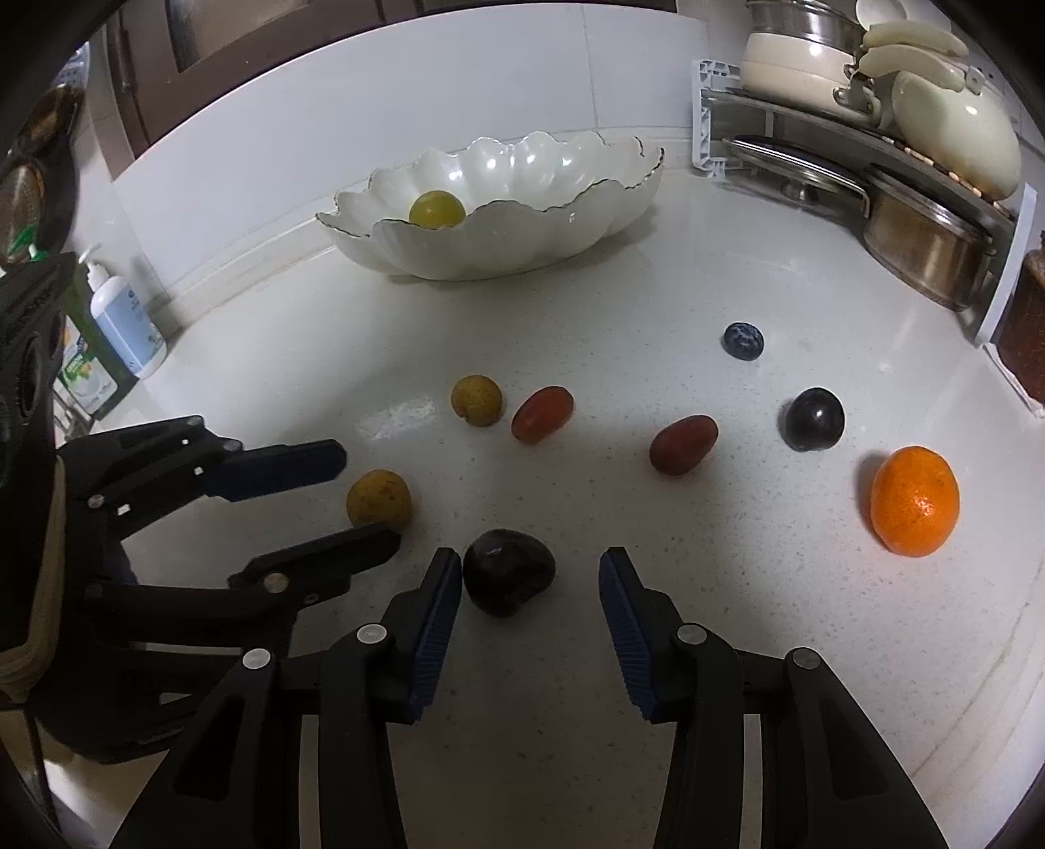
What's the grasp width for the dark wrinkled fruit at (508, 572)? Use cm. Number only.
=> 2.8
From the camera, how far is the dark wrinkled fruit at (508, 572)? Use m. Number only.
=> 0.117
